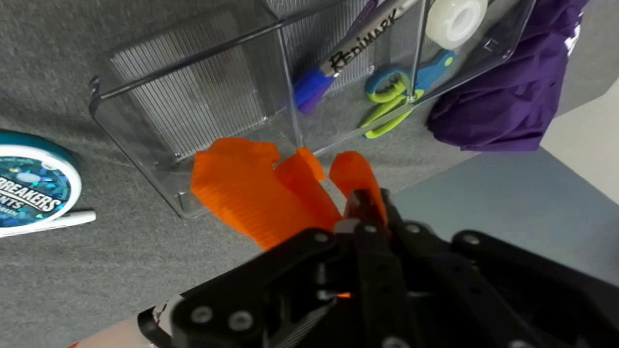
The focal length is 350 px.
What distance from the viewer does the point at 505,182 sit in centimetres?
109.8

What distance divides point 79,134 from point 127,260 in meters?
0.171

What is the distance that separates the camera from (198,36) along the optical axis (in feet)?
0.782

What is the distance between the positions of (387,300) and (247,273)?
0.039 m

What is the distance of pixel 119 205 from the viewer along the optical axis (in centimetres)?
30.9

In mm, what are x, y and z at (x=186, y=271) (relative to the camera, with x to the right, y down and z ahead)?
(-151, 117, 436)

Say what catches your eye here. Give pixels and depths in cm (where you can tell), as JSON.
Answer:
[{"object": "tape roll", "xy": [457, 21], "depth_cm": 32.4}, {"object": "teal tin", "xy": [33, 183], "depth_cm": 23.6}, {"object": "glove", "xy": [251, 194], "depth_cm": 16.1}, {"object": "clear container", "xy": [193, 96]}]

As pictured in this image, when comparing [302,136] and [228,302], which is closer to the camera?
[228,302]

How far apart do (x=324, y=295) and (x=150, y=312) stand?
81.6 cm

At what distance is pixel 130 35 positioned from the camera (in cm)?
21.9

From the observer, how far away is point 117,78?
23.1 cm

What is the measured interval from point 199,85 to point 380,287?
0.222 metres

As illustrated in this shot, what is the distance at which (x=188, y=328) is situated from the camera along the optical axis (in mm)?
80

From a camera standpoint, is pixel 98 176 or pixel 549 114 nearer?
pixel 98 176

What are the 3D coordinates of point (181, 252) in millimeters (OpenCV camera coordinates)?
(-146, 87, 403)

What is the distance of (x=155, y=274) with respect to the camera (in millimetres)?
409

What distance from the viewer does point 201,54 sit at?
18.9 cm

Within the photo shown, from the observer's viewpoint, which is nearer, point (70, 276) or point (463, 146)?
point (70, 276)
